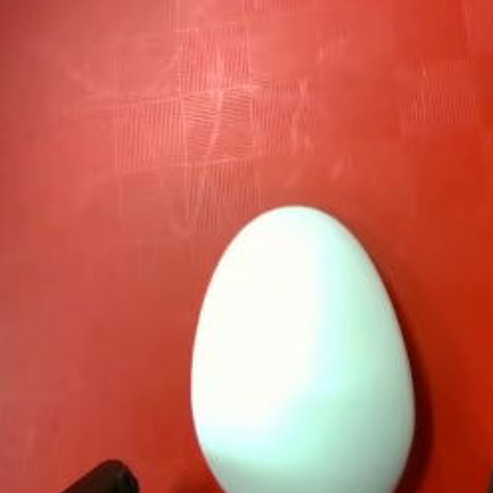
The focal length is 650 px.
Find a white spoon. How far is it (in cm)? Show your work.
Pixel: (301, 360)
Opposite edges: (193, 411), (412, 411)
Apparent size = 412 - 193 = 219 px
Physical size ≈ 3.3 cm
Depth = focal length · physical size / apparent size = 650 · 3.3 / 219 = 9.8 cm
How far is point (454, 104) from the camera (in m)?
0.11
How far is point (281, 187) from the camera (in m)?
0.11
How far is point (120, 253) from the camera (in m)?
0.12
